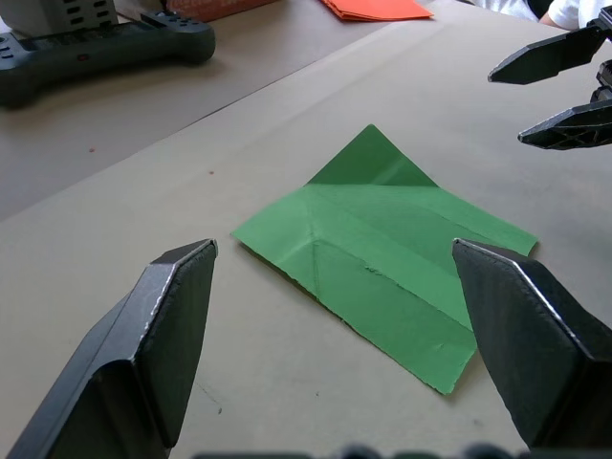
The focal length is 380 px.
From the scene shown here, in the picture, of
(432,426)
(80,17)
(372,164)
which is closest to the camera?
(432,426)

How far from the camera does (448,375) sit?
0.183m

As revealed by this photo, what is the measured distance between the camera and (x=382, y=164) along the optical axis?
290 mm

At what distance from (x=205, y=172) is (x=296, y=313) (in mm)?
142

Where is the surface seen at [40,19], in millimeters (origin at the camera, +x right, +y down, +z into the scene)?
(-241, -189, 338)

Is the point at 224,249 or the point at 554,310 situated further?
the point at 224,249

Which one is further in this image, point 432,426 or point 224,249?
point 224,249

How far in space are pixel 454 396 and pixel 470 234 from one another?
0.375ft

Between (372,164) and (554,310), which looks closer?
(554,310)

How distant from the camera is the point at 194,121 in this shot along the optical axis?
0.334 metres

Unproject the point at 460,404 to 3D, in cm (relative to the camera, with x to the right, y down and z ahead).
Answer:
(7.2, 8.3, 17.5)

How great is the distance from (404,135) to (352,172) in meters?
0.081

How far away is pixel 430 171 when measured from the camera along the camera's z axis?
300 mm

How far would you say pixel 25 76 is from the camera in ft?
1.050

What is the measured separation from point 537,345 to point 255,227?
193 millimetres

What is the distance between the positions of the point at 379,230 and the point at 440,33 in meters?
0.407

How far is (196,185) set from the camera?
0.277 m

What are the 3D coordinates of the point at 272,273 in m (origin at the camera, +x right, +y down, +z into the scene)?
(-0.020, 0.027, 0.220)

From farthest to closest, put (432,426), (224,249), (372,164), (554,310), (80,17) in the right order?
(80,17)
(372,164)
(224,249)
(432,426)
(554,310)

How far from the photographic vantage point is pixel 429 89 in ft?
1.315

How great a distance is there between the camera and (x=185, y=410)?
0.075 meters

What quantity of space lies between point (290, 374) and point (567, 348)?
140 millimetres

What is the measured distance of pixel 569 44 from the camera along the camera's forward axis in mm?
254
